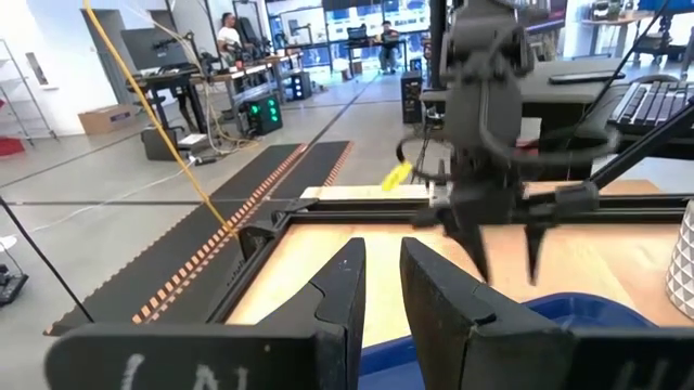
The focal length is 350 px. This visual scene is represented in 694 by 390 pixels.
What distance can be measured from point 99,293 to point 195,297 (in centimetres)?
64.6

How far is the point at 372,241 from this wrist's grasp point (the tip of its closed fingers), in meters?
0.54

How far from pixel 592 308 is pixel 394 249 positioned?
0.29 m

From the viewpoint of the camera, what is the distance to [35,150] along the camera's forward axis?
5134 millimetres

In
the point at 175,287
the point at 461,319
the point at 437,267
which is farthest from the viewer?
the point at 175,287

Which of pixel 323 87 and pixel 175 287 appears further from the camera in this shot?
pixel 323 87

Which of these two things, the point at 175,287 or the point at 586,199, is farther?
the point at 175,287

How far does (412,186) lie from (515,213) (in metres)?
0.46

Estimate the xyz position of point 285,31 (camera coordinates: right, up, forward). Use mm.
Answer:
(-977, 2535, 5317)

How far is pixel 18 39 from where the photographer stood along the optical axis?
15.397ft

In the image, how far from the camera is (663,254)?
1.688ft

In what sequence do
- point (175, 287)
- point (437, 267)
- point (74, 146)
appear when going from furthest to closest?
point (74, 146)
point (175, 287)
point (437, 267)

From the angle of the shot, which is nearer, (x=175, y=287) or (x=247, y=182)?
(x=175, y=287)

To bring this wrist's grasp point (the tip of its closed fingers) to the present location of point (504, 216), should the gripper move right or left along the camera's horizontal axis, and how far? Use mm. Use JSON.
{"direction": "right", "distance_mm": 130}

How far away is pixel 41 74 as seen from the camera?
16.123 ft

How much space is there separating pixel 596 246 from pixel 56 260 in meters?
3.05

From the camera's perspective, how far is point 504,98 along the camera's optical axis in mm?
287

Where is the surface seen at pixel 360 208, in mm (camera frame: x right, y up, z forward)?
(22, -21, 736)

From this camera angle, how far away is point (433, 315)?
0.08 m

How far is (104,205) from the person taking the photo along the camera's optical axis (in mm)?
3158

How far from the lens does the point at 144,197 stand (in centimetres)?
320.1

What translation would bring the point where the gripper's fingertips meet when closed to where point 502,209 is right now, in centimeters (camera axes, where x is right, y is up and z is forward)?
(12.7, 0.9, 20.4)

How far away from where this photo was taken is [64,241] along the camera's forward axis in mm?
2622

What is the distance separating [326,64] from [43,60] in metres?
3.98

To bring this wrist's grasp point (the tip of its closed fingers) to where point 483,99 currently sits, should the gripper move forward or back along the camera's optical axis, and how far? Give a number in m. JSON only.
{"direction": "forward", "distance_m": 0.179}

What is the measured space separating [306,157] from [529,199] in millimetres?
3398

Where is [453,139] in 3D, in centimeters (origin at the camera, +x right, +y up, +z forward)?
(9.1, 5.2, 30.9)
